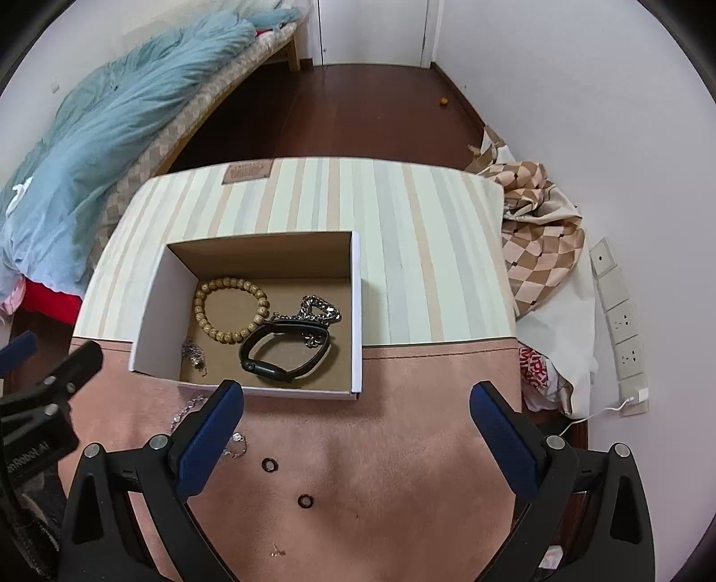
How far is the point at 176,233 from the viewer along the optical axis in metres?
0.298

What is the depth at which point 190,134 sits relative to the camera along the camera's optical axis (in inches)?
21.86

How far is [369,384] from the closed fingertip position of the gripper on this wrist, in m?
0.105

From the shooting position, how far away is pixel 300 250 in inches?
8.84

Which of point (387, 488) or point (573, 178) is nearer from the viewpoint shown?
point (387, 488)

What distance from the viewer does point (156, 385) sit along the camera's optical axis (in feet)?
0.726

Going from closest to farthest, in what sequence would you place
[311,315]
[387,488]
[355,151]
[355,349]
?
1. [355,349]
2. [387,488]
3. [311,315]
4. [355,151]

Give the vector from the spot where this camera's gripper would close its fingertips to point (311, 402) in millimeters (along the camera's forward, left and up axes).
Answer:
(92, 38, -47)

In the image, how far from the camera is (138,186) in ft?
1.328

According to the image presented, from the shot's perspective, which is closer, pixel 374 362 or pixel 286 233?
pixel 286 233

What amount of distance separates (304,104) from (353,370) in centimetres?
161.2

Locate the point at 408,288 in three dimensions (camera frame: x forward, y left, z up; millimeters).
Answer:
(265, -51, 15)

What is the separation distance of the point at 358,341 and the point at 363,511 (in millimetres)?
151

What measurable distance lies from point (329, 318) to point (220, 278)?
12.3cm

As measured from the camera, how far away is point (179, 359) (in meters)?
0.227

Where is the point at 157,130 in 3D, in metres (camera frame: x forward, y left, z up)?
(0.409, 0.450, 0.396)

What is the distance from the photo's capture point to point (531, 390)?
540 millimetres

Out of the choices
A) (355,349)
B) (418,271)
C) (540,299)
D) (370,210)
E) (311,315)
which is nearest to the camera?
(355,349)

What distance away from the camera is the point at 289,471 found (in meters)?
0.197

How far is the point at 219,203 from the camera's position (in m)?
0.317

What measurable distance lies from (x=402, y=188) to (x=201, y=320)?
0.906 ft

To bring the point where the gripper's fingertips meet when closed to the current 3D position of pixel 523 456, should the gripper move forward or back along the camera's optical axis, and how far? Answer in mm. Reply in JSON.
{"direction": "back", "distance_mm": 68}

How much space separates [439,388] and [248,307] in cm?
19.3

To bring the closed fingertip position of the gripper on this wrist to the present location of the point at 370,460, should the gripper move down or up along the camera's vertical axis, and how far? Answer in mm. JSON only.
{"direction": "down", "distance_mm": 93}

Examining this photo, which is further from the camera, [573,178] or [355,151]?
[355,151]

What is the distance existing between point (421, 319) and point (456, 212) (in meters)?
0.151

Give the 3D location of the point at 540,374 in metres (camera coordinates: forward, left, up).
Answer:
(0.483, -0.398, -0.152)
